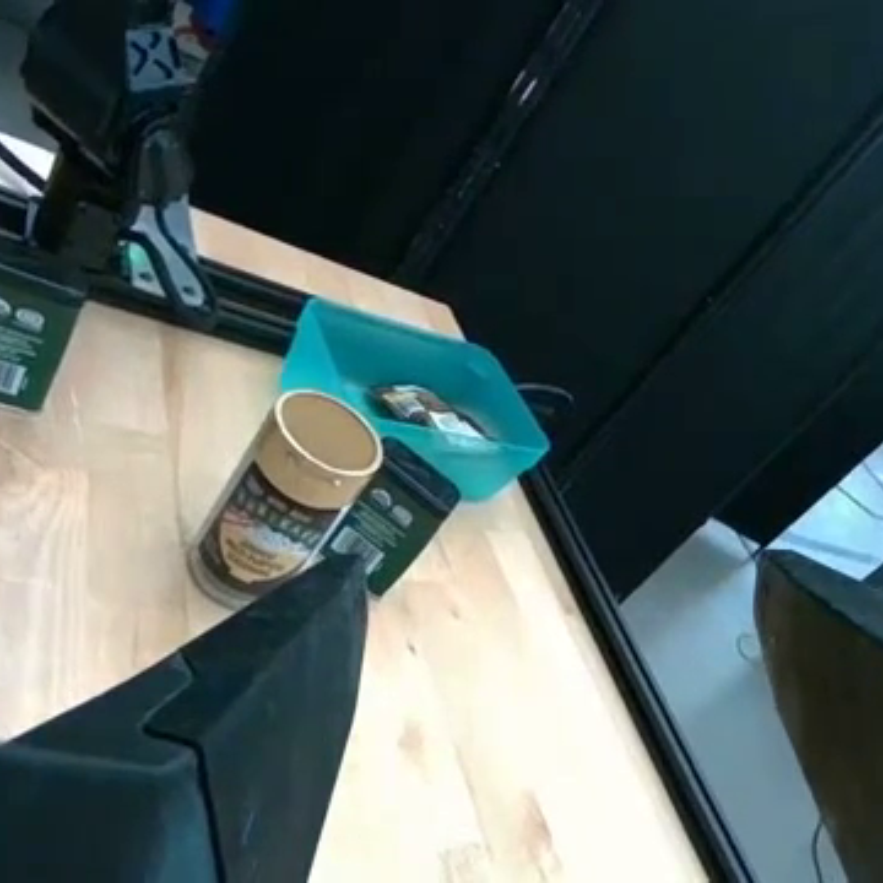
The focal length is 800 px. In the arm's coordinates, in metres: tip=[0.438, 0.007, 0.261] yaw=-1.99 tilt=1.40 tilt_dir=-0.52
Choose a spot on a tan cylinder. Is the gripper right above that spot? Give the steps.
Tan cylinder: pixel (312, 462)
Where the gripper would land: below the image
Gap right in the image ≈ -0.015 m
Gap up in the image ≈ 0.219 m
Image right, in the arm's axes = (cos(yaw), sin(yaw)) = (cos(-1.99), sin(-1.99)) = (-0.407, -0.913)
Image up, in the arm's axes = (-sin(yaw), cos(yaw)) = (0.913, -0.407)
Move = gap right · image right + gap up · image up = -0.015 · (-0.407, -0.913) + 0.219 · (0.913, -0.407) = (0.206, -0.075) m
Goal = tip + move = (0.438, 0.007) + (0.206, -0.075) = (0.644, -0.068) m
Distance to move = √(0.206² + (-0.075)²) = 0.219 m
Lined up (within 0.02 m)? 0.219 ≥ 0.02, so no
